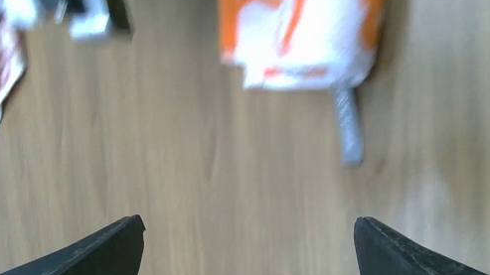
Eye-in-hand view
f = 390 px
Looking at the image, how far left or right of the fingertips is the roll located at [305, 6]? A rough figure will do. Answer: right by 3 centimetres
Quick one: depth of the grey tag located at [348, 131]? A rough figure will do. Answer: ~23 centimetres
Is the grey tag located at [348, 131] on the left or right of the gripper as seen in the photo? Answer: right
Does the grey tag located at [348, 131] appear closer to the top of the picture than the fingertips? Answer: yes
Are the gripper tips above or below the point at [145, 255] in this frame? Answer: above
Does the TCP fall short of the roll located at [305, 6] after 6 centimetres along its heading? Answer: yes
